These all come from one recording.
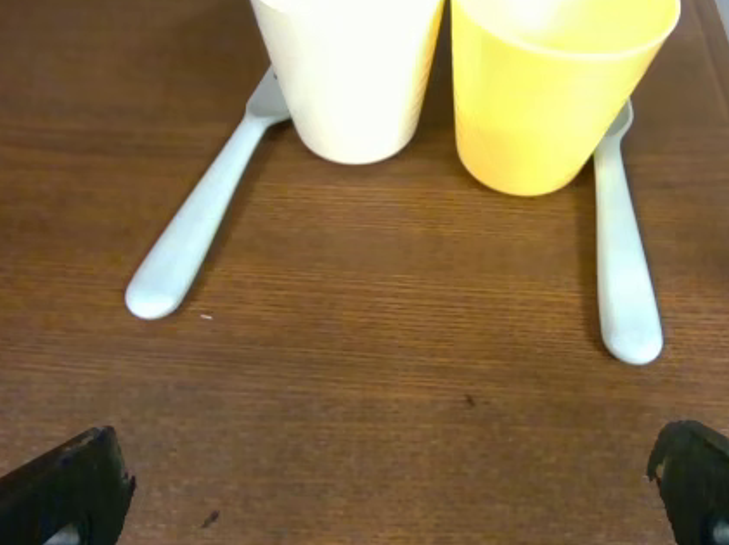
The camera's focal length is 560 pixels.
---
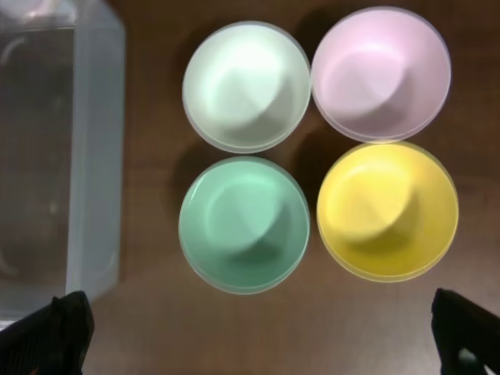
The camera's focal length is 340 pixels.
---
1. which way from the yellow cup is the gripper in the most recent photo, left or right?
left
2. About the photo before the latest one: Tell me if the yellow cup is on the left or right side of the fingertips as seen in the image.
right
